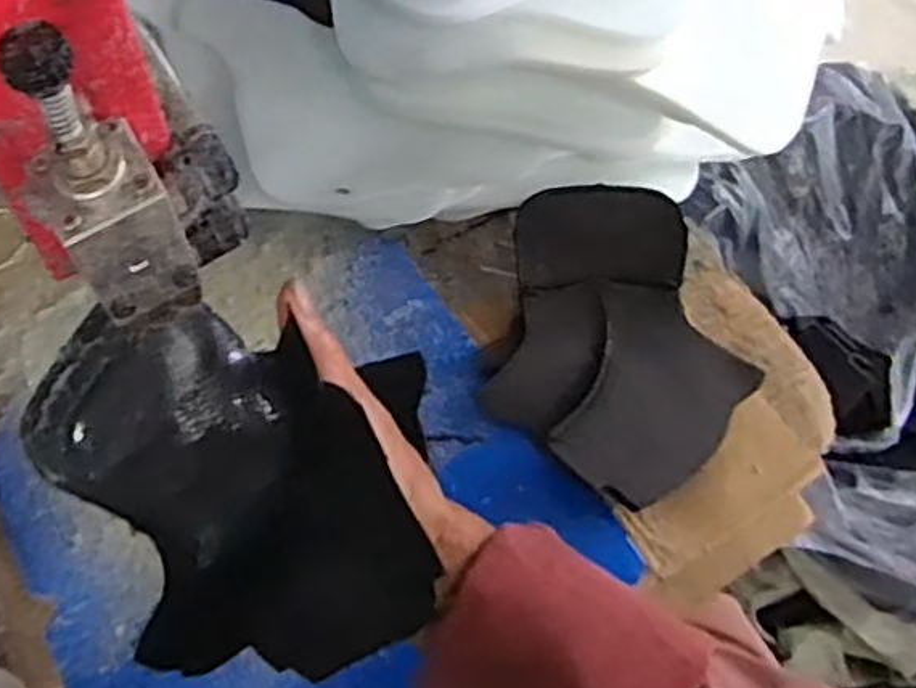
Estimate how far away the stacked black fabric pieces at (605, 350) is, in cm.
56.5
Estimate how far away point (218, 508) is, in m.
0.37
